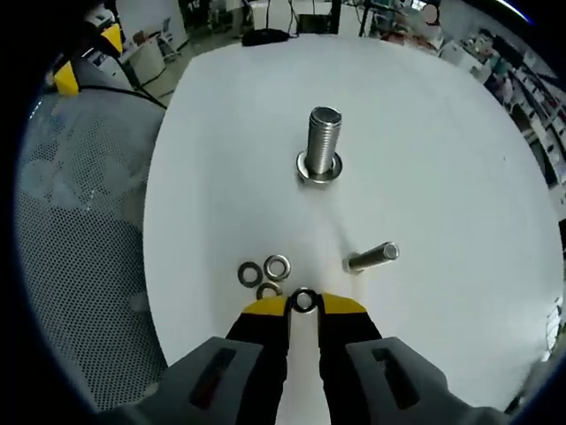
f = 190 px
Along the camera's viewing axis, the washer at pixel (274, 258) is 5.3 inches out.
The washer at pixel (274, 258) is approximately 0.8 inches in width.
